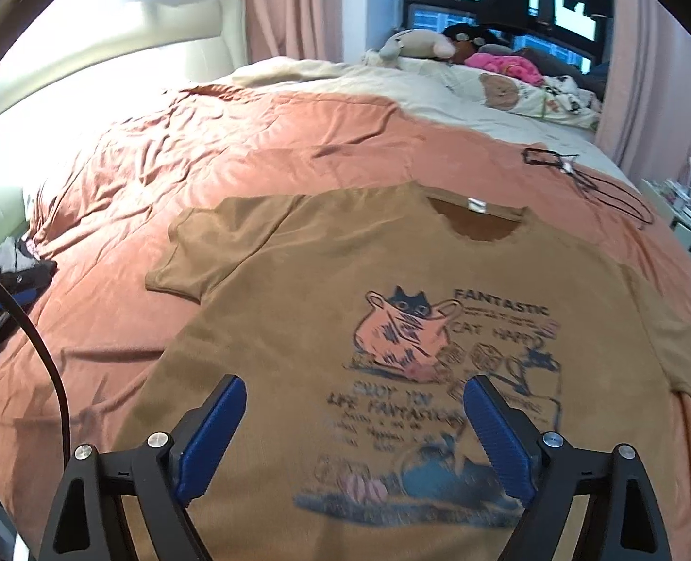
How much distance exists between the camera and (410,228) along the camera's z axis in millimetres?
436

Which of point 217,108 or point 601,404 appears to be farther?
point 217,108

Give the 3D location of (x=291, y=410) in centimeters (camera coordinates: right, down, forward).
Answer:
(-4.8, 11.3, 25.1)

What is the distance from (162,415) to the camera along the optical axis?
22.3 centimetres

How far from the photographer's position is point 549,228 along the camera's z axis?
0.439 meters

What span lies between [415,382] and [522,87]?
4.731 feet

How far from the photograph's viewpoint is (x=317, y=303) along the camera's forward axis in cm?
35.5

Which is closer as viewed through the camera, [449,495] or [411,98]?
[449,495]

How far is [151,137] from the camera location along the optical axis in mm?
636

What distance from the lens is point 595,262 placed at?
0.387 metres

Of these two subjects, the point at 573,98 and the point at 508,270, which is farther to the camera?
the point at 573,98

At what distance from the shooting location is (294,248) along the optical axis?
1.384 ft

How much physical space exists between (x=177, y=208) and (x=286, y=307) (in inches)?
14.19

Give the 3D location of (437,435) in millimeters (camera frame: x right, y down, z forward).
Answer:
(79, 134, 235)

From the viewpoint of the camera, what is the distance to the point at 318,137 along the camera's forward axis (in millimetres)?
705

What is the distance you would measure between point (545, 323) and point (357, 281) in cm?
24.4

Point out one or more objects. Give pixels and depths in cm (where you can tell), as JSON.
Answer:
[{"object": "cream duvet", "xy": [406, 90], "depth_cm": 85.5}, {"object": "brown T-shirt", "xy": [338, 289], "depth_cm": 37.1}, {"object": "black cable", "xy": [601, 182]}, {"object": "rumpled salmon-pink blanket", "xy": [242, 129]}]

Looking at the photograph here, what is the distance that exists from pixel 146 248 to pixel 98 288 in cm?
11.3
